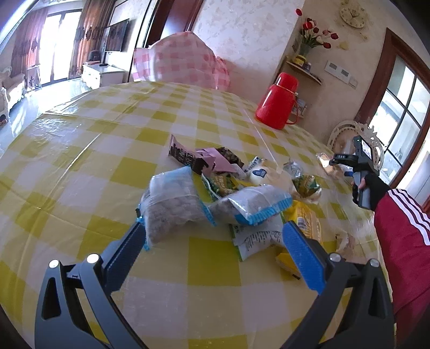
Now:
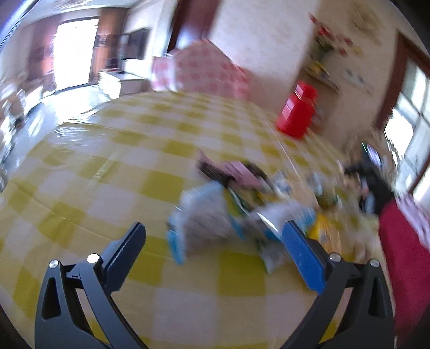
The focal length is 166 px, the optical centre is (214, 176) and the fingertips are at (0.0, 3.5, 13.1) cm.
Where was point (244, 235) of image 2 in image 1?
[215, 220]
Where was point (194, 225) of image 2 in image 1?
[162, 210]
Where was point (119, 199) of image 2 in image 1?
[90, 187]
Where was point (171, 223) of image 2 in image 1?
[140, 209]
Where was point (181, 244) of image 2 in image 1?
[147, 230]
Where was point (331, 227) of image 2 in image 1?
[311, 214]
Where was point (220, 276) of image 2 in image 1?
[190, 264]
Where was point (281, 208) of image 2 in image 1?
[255, 194]
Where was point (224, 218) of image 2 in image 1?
[194, 203]
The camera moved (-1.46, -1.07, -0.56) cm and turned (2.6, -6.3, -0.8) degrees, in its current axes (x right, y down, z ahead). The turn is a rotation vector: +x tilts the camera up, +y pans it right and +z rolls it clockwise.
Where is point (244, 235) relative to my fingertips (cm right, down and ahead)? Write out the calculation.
Same point in image 1: (215, 220)
Lens distortion: too large to triangulate
Depth by eye ≈ 19.5 cm
Right of the camera ≈ 3.8 cm
Down from the camera ≈ 7.3 cm
Offset = (right, down, depth) - fingertips = (3.8, 7.3, 19.5) - (0.0, 3.5, 13.1) = (3.8, 3.8, 6.4) cm
Is that point where the fingertips would close? no
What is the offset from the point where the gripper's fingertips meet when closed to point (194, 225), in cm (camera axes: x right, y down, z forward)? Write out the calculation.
Same point in image 1: (162, 210)
Lens distortion: too large to triangulate
Depth by eye ≈ 15.5 cm
Right of the camera = (x - centre x) * depth / focal length = (194 - 214) * 15.5 / 166 = -1.9 cm
Down from the camera = (y - centre y) * depth / focal length = (225 - 176) * 15.5 / 166 = 4.6 cm
Offset = (right, down, depth) - fingertips = (-1.9, 4.6, 15.5) - (0.0, 3.5, 13.1) = (-1.9, 1.1, 2.4) cm
Is that point where the fingertips would close? no
